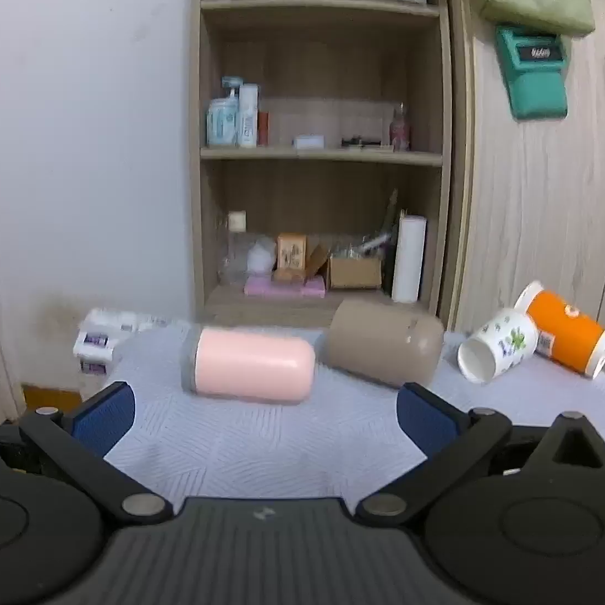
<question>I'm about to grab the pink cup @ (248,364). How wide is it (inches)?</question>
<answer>2.4 inches, roughly.</answer>
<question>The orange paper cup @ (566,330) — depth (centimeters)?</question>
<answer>It's about 38.8 centimeters away.</answer>
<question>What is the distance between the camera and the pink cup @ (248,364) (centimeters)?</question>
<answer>34.8 centimeters.</answer>
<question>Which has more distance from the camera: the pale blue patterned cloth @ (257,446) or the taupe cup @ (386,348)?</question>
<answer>The taupe cup is the farther one.</answer>
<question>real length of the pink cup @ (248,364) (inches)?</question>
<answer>4.1 inches, roughly.</answer>
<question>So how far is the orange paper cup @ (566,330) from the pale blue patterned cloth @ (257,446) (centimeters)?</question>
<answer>It's about 38.2 centimeters.</answer>
